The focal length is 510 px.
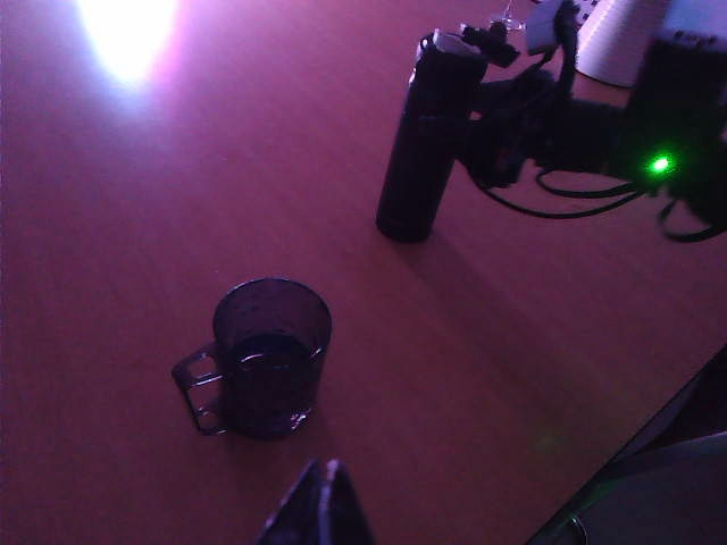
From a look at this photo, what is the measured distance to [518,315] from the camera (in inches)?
20.66

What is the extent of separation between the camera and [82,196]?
52.9cm

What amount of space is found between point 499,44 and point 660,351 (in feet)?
1.118

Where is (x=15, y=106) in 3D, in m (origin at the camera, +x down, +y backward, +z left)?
(-0.200, -0.613, 0.425)

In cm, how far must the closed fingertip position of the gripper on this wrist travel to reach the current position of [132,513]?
30.6

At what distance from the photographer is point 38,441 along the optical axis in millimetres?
357

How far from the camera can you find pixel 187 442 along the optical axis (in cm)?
37.5

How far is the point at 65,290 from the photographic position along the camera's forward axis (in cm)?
44.6

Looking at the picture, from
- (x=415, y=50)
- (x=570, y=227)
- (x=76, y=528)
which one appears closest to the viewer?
(x=76, y=528)

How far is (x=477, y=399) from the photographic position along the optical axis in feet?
1.462

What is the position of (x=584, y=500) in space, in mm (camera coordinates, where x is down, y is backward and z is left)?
(179, -410, -167)

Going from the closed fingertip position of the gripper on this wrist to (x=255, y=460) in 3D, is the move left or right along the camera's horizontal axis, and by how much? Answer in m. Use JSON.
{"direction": "left", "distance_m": 0.076}

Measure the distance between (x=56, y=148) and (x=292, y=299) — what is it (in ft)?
1.283

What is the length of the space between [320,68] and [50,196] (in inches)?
18.18

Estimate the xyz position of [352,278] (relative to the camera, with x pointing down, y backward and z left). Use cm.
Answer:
(0.5, -51.9, 2.1)

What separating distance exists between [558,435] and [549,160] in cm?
23.1

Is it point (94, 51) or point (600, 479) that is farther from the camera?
point (94, 51)

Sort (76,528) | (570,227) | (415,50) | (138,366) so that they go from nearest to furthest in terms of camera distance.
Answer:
(76,528), (138,366), (570,227), (415,50)

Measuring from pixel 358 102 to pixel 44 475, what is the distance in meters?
0.610

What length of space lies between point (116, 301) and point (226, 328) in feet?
0.524

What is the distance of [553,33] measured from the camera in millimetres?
386

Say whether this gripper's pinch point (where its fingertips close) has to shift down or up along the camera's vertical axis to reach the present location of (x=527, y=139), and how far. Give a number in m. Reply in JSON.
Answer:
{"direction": "up", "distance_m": 0.147}

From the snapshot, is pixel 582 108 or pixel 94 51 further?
pixel 94 51

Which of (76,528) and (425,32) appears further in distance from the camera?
(425,32)

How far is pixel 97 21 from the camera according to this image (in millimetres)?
799

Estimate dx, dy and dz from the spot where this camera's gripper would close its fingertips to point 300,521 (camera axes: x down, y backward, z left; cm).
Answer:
(0.1, 1.4, 0.2)

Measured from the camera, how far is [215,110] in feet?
2.245
